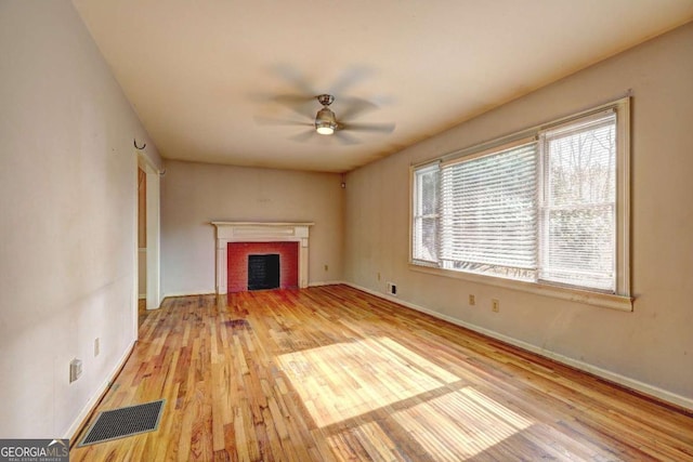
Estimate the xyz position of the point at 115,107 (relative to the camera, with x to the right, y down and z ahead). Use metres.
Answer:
(-1.92, -1.02, 2.62)

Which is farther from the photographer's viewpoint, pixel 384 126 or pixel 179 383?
pixel 384 126

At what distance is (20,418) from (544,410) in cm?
272

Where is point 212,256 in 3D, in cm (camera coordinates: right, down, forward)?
(-248, 48, 586)

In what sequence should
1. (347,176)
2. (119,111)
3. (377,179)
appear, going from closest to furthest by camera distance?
1. (119,111)
2. (377,179)
3. (347,176)

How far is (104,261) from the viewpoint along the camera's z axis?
235 cm

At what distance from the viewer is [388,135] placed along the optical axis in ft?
13.9

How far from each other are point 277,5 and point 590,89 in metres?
2.45

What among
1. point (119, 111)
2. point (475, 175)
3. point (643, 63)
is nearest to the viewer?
point (643, 63)

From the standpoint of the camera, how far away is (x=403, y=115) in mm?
3527

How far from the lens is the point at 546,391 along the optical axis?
2252 millimetres

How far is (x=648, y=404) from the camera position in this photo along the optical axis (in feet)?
6.77

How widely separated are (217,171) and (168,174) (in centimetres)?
81

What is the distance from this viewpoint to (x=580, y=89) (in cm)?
258

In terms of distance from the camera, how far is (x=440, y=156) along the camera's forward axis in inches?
162

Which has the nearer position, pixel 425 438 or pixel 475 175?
pixel 425 438

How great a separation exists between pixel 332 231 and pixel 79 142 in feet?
17.0

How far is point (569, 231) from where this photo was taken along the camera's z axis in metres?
2.69

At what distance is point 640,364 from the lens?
7.34 feet

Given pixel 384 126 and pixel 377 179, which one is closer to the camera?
pixel 384 126

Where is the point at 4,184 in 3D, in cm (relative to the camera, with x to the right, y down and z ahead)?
(-129, -18, 119)

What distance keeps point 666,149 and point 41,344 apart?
3.77 m

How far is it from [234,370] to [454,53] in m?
3.02
